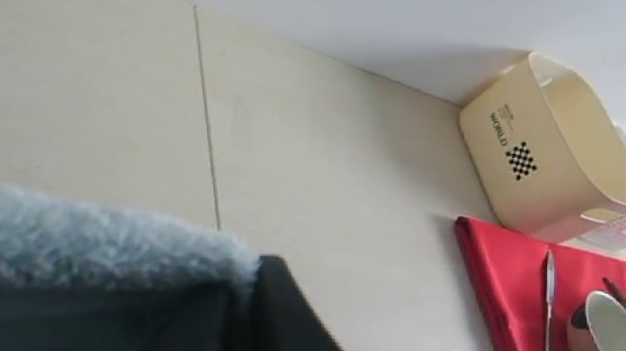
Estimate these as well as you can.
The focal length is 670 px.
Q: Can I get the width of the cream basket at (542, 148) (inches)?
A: Edge to edge, the cream basket at (542, 148) spans 8.8 inches.
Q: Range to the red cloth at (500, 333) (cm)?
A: From where the picture was taken, the red cloth at (500, 333) is about 81.3 centimeters away.
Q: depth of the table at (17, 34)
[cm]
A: The table at (17, 34) appears at a camera distance of 64.1 centimeters.
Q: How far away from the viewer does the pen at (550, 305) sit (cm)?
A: Measured from the camera, the pen at (550, 305) is 90.6 centimeters away.
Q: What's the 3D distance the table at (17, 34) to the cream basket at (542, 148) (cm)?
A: The distance separating the table at (17, 34) and the cream basket at (542, 148) is roughly 68.4 centimeters.
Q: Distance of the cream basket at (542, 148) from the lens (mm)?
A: Looking through the camera, the cream basket at (542, 148) is about 911 millimeters away.
